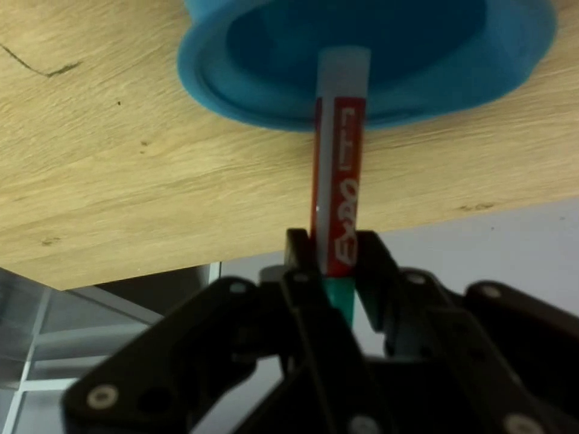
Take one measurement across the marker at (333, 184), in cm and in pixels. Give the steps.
Actual span ≈ 1.5 cm
Endpoints: (314, 184), (358, 186)
Span in pixels = sqrt((358 - 314)^2 + (186 - 184)^2) = 44 px
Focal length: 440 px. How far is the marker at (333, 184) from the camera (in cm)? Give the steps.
Distance from the camera = focal length * actual span / span in pixels = 440 * 1.5 / 44 = 15.0 cm
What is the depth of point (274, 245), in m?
0.40
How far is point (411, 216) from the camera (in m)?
0.35
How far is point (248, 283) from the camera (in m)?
0.12
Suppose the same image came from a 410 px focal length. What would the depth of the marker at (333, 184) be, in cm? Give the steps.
Distance from the camera = focal length * actual span / span in pixels = 410 * 1.5 / 44 = 14.0 cm
